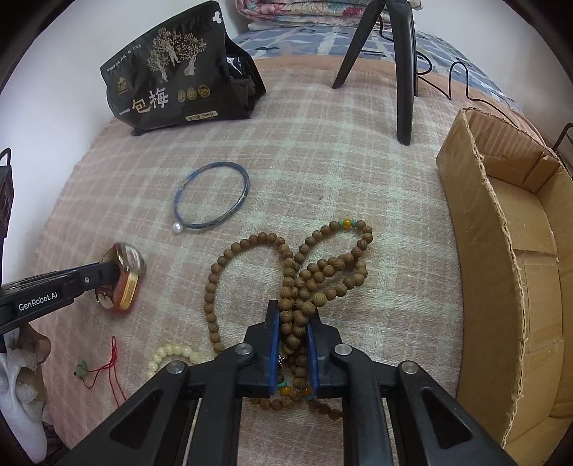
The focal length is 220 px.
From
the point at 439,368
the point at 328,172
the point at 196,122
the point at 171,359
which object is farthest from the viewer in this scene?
the point at 196,122

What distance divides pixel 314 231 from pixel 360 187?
0.168ft

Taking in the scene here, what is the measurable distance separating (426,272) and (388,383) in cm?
8.4

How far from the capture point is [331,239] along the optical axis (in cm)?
13.9

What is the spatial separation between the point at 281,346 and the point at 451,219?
0.15m

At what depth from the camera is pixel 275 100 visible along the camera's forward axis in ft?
0.73

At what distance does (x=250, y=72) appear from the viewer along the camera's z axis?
0.623 feet

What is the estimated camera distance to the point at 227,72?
0.16 metres

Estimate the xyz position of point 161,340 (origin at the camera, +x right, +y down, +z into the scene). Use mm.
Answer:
(-89, 64, 127)

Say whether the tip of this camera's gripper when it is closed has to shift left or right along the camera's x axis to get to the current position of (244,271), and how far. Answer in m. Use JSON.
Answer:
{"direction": "left", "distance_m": 0.029}

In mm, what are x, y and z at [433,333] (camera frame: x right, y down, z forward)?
(87, 50, 104)

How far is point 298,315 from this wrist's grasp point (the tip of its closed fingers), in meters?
0.02

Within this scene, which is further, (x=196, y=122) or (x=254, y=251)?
(x=196, y=122)

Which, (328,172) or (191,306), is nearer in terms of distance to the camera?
(191,306)

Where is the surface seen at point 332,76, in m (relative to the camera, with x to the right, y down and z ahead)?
(0.063, -0.248, 0.239)

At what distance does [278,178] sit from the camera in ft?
0.54

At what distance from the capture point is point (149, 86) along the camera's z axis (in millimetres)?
183

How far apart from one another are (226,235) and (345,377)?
0.12 metres

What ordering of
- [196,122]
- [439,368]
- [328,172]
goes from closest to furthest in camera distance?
[439,368], [328,172], [196,122]

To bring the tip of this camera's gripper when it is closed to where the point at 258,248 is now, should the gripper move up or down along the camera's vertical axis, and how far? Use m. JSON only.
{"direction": "up", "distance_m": 0.037}

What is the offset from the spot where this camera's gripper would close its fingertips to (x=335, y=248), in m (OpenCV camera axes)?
(0.028, -0.037, 0.007)

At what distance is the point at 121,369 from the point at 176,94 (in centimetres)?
29.1

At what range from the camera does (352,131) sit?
0.593ft

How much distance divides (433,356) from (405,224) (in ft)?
0.29

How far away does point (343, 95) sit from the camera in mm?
213

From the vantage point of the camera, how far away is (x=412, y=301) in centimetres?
11.4
